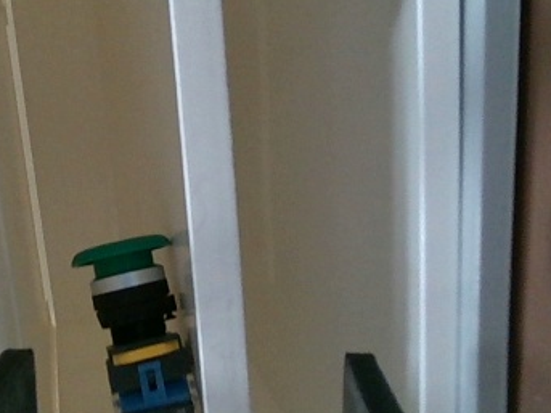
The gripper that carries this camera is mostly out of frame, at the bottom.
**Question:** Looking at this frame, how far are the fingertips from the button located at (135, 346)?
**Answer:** 70 millimeters

